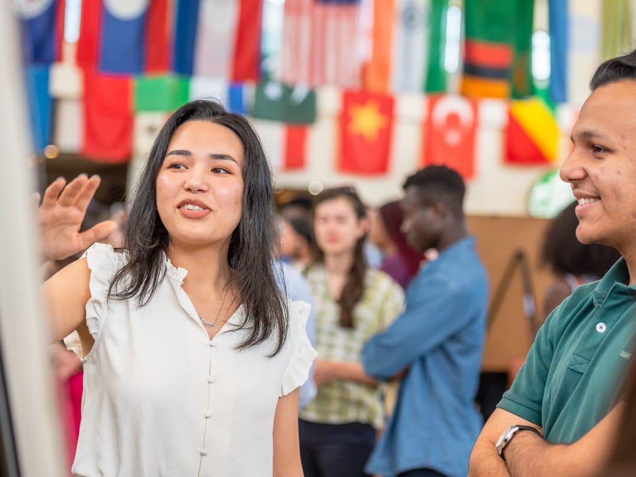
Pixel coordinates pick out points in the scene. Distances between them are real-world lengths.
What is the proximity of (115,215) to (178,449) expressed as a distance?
4858 millimetres

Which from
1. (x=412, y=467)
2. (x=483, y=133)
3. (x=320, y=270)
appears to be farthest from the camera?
(x=483, y=133)

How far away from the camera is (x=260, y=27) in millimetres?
8307

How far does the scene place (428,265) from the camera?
3491mm

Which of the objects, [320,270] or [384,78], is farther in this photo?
[384,78]

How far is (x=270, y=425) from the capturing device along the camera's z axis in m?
1.89

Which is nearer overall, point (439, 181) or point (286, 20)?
point (439, 181)

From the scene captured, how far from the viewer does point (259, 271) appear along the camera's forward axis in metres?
2.06

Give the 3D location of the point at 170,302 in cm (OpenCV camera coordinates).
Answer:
(-31, 14, 190)

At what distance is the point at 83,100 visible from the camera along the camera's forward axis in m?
10.1

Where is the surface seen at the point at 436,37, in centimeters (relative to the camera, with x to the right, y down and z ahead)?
(122, -208, 912)

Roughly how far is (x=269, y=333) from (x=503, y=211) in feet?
32.7

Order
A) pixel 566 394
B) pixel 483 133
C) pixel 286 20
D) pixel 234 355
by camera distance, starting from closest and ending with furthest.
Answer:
pixel 566 394 → pixel 234 355 → pixel 286 20 → pixel 483 133

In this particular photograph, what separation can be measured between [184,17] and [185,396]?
7.01 metres

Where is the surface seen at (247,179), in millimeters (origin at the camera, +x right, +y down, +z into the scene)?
(-160, -133, 2029)

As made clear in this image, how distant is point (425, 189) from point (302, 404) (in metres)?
1.00

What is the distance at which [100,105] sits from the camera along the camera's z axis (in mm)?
10101

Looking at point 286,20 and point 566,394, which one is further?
point 286,20

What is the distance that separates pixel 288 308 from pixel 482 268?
1605 millimetres

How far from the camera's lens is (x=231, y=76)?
329 inches

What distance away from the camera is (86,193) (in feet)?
6.22

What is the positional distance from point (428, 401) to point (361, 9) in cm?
630

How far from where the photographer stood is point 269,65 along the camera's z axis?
8.76 meters
